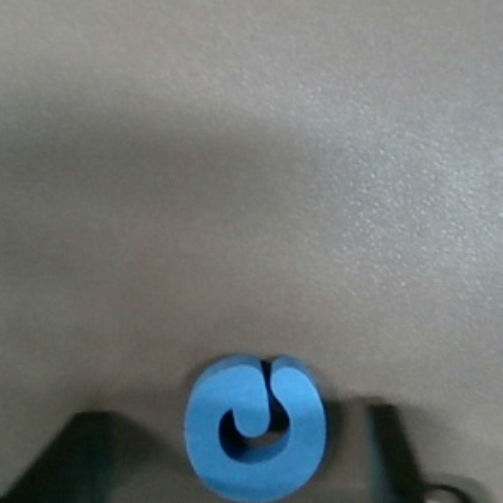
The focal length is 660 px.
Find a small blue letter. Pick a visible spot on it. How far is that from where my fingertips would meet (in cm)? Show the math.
Where the fingertips would meet: pixel (235, 433), depth: about 16.4 cm
Small blue letter: pixel (228, 413), depth: about 14.7 cm
Forward = object depth - fingertip depth = 14.7 - 16.4 = -1.7 cm
Right of the fingertips: about 0.0 cm
Down from the fingertips: about -1.1 cm
Distance = sqrt(forward^2 + right^2 + down^2) = sqrt((-1.7)^2 + 0.0^2 + (-1.1)^2) = 2.0 cm
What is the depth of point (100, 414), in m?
0.149
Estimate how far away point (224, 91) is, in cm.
14.8
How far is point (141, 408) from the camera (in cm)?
14.9
